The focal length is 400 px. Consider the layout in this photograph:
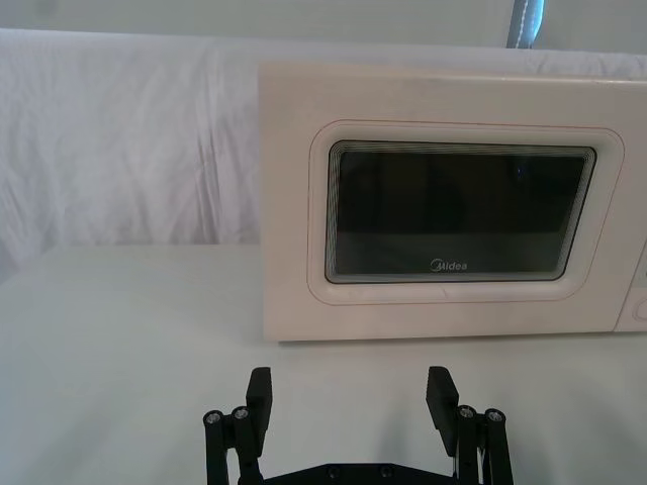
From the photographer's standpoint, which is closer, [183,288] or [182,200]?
[183,288]

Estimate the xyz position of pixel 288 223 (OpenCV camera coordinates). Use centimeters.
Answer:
(-3.1, -1.6, 32.7)

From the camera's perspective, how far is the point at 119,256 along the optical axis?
580 mm

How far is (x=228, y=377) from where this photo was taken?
357 millimetres

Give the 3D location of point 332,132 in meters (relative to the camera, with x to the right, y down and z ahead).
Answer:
(0.004, -0.083, 0.302)

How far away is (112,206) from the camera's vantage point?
25.88 inches

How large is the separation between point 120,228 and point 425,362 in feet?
1.80

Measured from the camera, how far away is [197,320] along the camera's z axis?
43.7 cm

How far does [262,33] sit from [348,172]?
2.110 ft

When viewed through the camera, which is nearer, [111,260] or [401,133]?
[401,133]

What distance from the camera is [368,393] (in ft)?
1.11

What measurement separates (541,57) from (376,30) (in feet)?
1.13

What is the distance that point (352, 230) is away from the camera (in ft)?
1.13

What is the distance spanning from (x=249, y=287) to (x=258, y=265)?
0.07 metres

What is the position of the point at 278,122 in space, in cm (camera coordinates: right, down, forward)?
(-3.5, -8.9, 29.4)

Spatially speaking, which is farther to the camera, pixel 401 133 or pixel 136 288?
pixel 136 288

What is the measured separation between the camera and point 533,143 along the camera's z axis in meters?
0.33

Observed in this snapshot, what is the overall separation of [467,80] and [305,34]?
24.99 inches

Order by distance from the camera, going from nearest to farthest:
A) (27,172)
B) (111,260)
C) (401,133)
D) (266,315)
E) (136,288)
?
(401,133) → (266,315) → (136,288) → (111,260) → (27,172)

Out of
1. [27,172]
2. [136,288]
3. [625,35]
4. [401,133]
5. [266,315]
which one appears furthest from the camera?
[625,35]

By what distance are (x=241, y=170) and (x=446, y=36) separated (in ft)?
1.81

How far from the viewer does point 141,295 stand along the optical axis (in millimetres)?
483

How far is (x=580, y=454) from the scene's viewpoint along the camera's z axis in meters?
0.29
